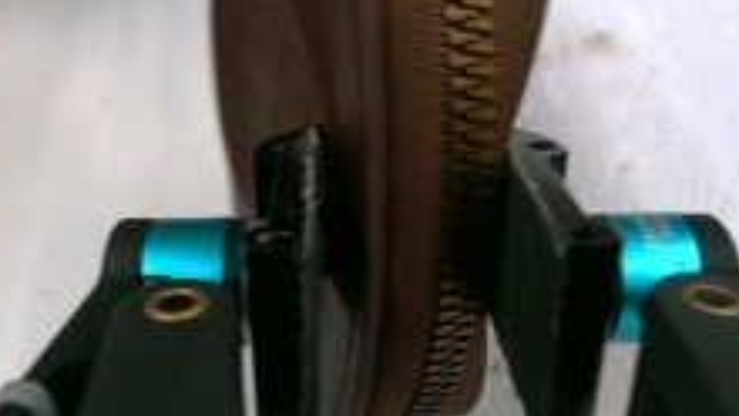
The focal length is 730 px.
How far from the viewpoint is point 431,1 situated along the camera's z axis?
0.282 ft

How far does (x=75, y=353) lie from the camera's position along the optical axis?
75mm

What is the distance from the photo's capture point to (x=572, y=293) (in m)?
0.083

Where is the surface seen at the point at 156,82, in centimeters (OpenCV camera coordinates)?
(-7.0, -4.1, 23.8)

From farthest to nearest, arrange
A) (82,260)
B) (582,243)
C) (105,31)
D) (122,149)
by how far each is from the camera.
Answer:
(105,31) → (122,149) → (82,260) → (582,243)

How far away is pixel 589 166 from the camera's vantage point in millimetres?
185

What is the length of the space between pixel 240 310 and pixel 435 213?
1.20 inches

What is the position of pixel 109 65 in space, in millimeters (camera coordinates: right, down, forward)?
(-89, -49, 249)

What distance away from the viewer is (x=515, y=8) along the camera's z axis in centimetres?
8.9

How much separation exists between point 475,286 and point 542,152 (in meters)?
0.022

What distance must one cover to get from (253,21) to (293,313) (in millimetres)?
67

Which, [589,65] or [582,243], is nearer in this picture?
[582,243]

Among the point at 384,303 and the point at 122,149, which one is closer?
the point at 384,303

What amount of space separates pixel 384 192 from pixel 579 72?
133mm

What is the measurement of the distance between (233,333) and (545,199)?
0.042 metres

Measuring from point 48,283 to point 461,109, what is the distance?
0.463 feet

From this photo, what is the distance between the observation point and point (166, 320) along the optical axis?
0.072m

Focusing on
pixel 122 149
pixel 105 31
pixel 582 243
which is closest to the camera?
pixel 582 243

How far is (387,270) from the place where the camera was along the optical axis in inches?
3.81

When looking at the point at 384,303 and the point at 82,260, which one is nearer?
the point at 384,303

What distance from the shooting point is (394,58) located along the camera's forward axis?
8.7 cm

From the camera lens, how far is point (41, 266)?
7.60 inches

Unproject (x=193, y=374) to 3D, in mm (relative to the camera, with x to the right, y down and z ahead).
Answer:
(-16, 15, 64)
